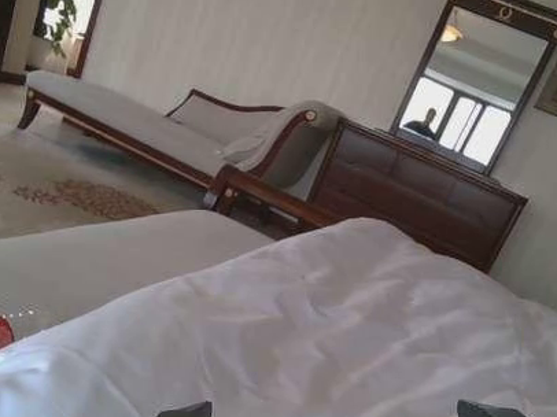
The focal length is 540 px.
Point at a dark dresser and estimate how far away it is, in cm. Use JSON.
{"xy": [373, 174], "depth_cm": 306.9}
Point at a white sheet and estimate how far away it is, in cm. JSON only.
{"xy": [339, 339], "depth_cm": 69.6}
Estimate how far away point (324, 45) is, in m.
3.441
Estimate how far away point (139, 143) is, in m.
3.110
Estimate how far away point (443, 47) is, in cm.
322.3
